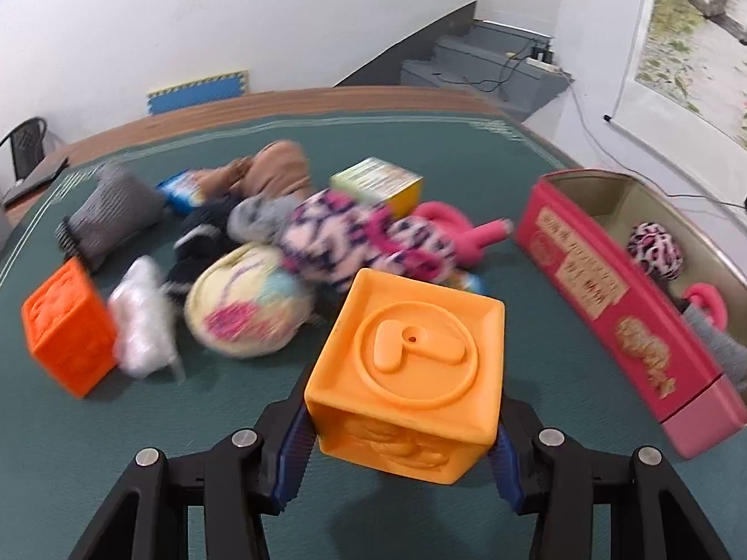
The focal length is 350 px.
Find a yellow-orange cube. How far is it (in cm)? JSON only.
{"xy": [408, 381], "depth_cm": 9.2}
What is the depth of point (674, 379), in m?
0.154
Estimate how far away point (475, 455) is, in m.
0.086
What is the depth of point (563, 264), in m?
0.235
